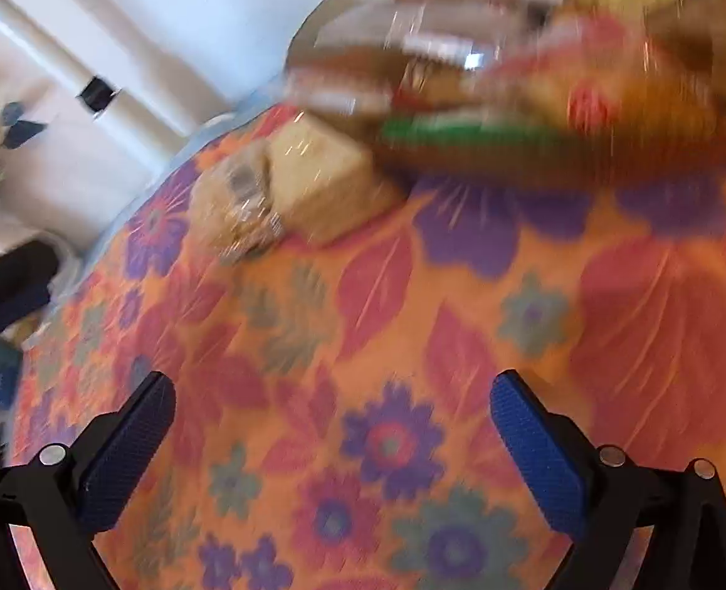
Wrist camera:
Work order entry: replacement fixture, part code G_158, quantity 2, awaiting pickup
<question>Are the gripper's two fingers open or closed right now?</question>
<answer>They are open.</answer>
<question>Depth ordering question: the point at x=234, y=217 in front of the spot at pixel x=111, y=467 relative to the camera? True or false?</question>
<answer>False.</answer>
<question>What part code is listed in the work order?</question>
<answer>G_158</answer>
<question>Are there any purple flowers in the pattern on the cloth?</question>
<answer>Yes, there are several.</answer>
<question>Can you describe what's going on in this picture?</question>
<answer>A gripper with two blue-padded black fingers is held over a surface covered by a brightly patterned orange cloth with flowers and leaves. Near the top is a brown container filled with packaged items, and beside it are a clear-wrapped item and a pale, blocky object. Parts of the view are blurry.</answer>
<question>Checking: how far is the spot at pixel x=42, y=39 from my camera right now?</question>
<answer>0.195 m.</answer>
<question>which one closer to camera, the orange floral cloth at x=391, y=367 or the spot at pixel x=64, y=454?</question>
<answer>The spot at pixel x=64, y=454.</answer>
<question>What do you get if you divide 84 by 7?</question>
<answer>Dividing 84 by 7 gives 12.</answer>
